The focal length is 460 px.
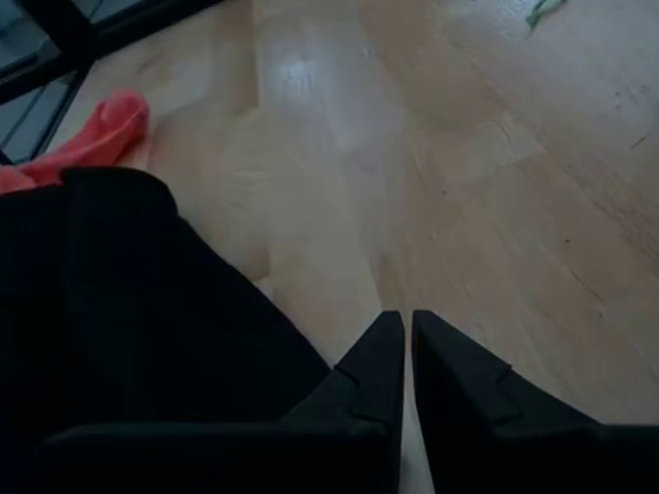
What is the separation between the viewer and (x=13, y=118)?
1.697ft

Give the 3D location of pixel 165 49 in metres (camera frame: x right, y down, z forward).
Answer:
(-0.169, -0.203, 0.481)

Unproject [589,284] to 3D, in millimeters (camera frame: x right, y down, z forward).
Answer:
(85, 12, 143)

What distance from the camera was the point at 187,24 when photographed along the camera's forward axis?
514mm

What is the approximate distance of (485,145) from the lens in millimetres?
205

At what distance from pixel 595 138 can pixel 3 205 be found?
0.270 meters

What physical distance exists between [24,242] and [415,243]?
0.157m

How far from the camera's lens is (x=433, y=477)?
0.084m

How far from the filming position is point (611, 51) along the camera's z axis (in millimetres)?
215

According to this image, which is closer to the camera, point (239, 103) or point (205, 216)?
point (205, 216)

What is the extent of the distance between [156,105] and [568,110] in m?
0.316

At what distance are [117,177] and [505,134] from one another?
191mm

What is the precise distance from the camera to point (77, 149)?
1.080 ft

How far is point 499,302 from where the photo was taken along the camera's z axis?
151mm

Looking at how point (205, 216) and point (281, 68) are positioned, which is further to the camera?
point (281, 68)

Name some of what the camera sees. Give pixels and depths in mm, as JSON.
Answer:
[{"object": "black garment", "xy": [63, 319], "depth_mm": 149}]

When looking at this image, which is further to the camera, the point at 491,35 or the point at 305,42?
the point at 305,42

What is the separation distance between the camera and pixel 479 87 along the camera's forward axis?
0.235 metres
